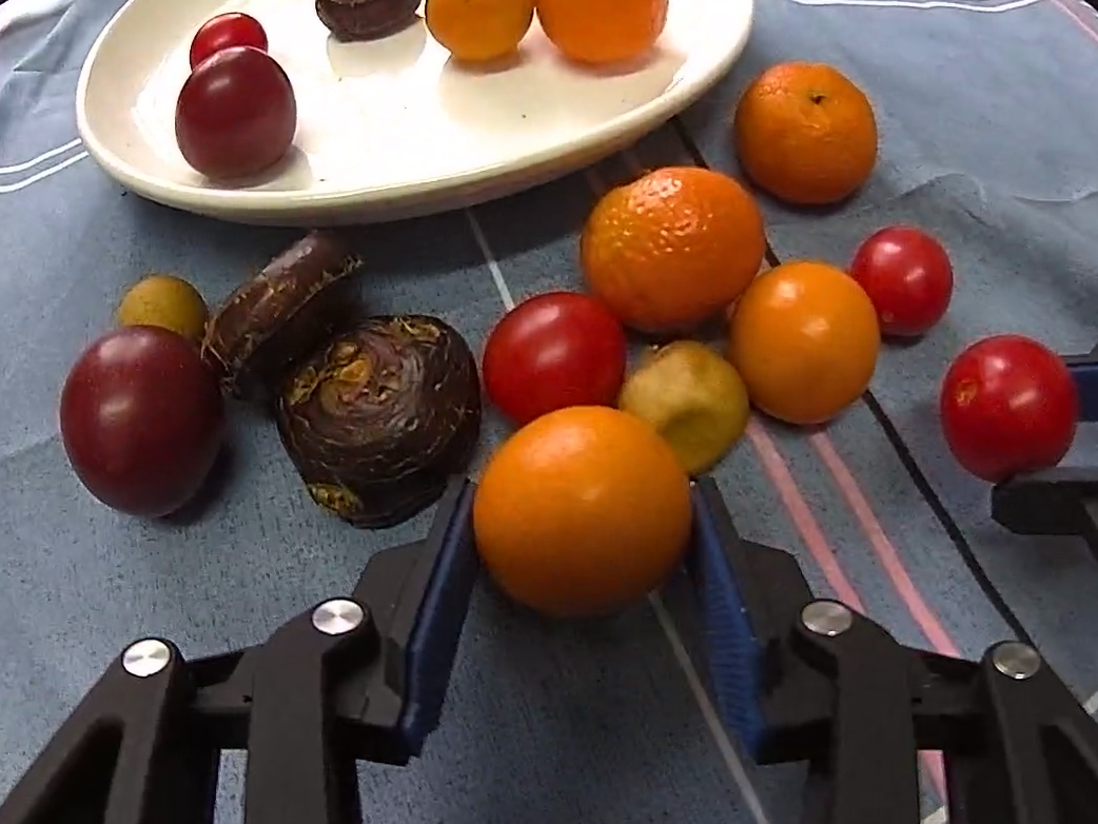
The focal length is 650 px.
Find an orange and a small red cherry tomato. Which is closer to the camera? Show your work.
Orange: pixel (580, 506), depth ≈ 9.9 cm
Small red cherry tomato: pixel (556, 353), depth ≈ 12.8 cm
Comparison: 9.9 < 12.8
Answer: orange
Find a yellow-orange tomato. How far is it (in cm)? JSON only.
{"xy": [802, 330], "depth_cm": 12.7}
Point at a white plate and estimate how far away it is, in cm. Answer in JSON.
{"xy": [398, 130], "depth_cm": 19.0}
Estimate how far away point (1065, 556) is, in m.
0.120
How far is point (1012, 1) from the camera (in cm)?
29.1
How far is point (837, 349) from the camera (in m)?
0.126
